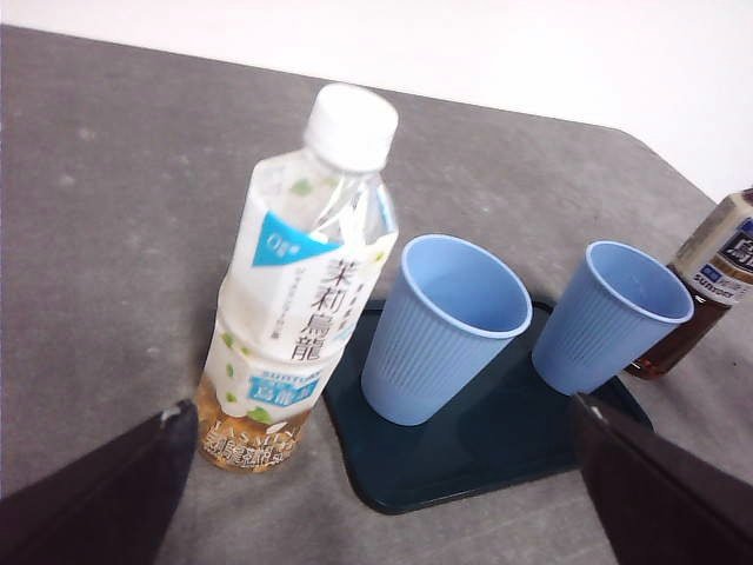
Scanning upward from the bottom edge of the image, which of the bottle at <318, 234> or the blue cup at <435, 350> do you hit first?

the blue cup

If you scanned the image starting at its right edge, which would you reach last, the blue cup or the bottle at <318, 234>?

the bottle

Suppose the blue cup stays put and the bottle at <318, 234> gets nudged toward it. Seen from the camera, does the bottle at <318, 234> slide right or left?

right

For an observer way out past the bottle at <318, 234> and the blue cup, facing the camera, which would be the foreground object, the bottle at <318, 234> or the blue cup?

the blue cup

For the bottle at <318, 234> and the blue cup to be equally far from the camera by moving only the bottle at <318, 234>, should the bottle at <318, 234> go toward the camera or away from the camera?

away from the camera

